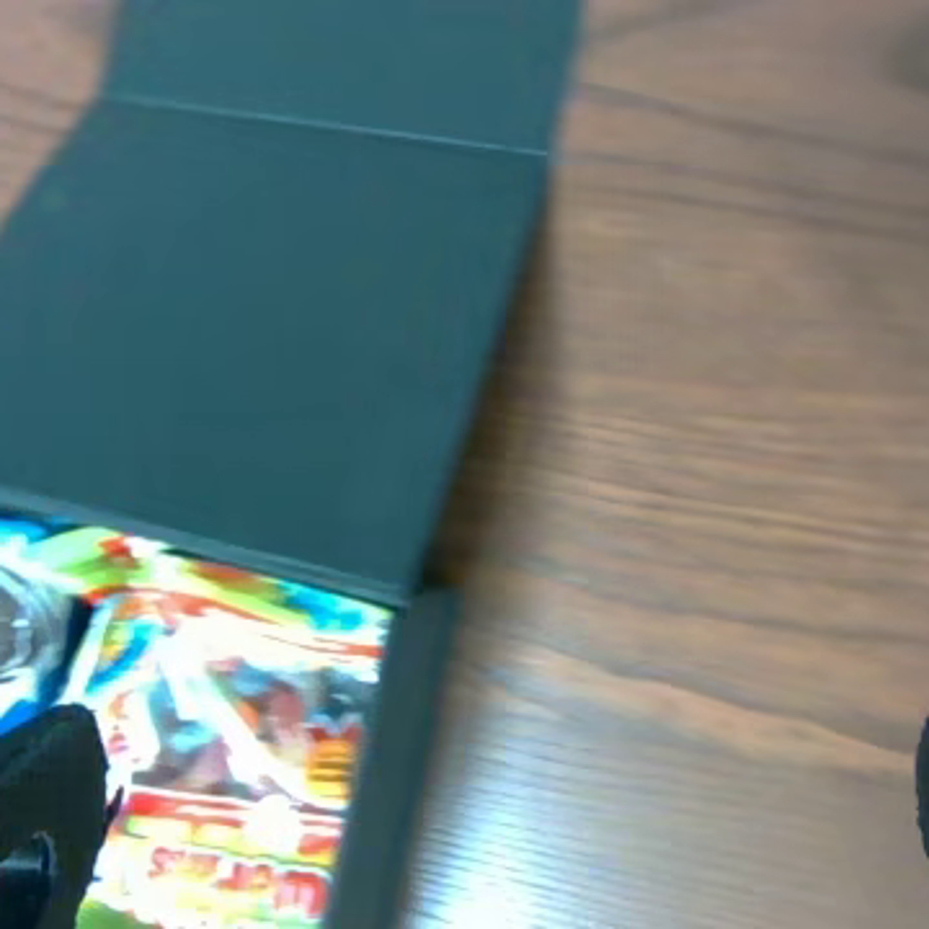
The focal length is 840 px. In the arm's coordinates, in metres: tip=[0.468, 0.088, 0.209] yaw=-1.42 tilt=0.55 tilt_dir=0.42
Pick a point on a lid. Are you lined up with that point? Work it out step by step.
Lid: at (187, 375)
Spot straight below the gripper: (597, 614)
Gap right in the picture ≈ -0.132 m
Gap up in the picture ≈ 0.081 m
Picture right, in the arm's axes = (cos(yaw), sin(yaw)) = (cos(-1.42), sin(-1.42)) = (0.150, -0.989)
Picture up, in the arm's axes = (-sin(yaw), cos(yaw)) = (0.989, 0.150)
Move = gap right · picture right + gap up · picture up = -0.132 · (0.150, -0.989) + 0.081 · (0.989, 0.150) = (0.060, 0.143) m
Goal = tip + move = (0.468, 0.088) + (0.060, 0.143) = (0.528, 0.231) m
Length of the move = √(0.060² + 0.143²) = 0.155 m
Lined up (within 0.02 m)? 0.155 ≥ 0.02, so no
